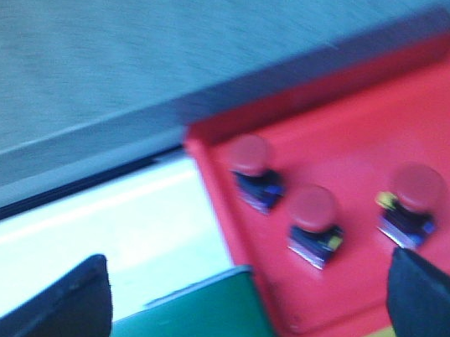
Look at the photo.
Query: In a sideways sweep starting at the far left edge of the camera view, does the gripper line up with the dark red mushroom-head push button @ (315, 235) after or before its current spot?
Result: After.
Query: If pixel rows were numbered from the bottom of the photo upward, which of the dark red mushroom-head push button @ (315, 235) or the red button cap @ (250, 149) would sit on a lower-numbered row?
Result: The dark red mushroom-head push button.
